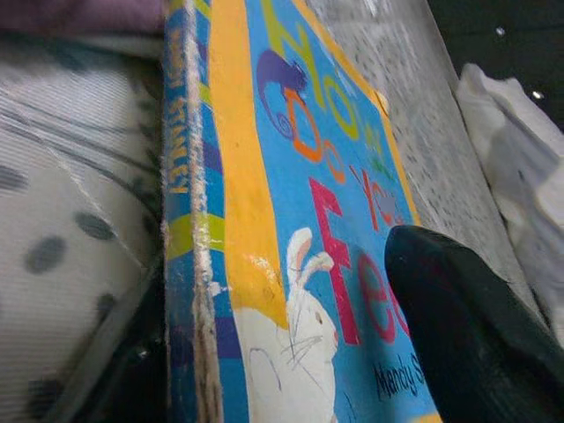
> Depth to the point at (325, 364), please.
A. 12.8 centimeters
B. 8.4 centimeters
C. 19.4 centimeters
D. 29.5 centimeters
B
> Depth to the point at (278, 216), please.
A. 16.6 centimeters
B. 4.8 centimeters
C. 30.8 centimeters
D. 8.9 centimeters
D
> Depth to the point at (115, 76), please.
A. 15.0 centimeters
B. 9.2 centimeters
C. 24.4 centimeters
B
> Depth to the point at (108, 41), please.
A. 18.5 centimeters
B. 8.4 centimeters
B
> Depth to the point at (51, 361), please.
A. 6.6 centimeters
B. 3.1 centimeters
A
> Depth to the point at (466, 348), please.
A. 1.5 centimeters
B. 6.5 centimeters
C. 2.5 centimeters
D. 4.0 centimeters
B
